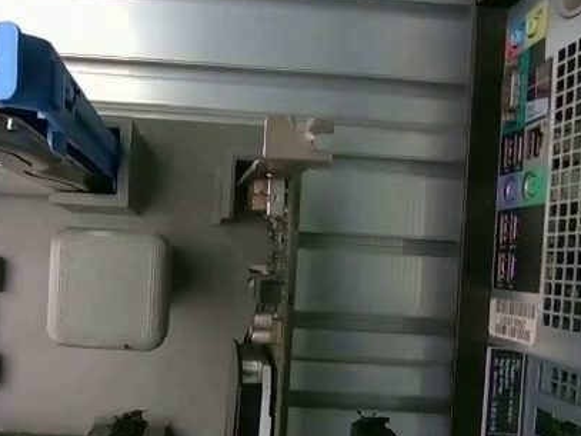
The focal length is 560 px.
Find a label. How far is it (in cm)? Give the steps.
Location: (513, 318)
Endpoints: (511, 339), (515, 300)
Size in the image = sqrt((515 - 511)^2 + (339 - 300)^2) = 39 px
Real size: about 1.7 cm
Distance = focal length * real size / size in the image = 560 * 1.7 / 39 = 24.4 cm
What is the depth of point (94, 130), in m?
0.190
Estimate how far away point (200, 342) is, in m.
0.278
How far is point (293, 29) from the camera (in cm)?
28.0
